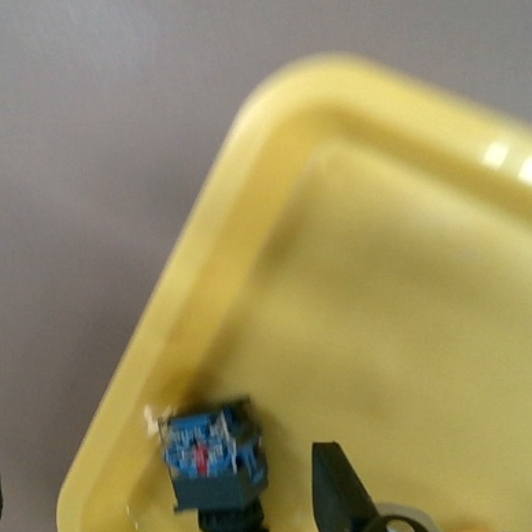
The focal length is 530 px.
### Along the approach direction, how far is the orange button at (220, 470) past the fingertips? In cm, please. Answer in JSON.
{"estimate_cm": 4.8}

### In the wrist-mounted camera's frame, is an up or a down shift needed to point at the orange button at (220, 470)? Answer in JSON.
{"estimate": "down"}

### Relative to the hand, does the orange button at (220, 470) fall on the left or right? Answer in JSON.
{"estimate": "right"}

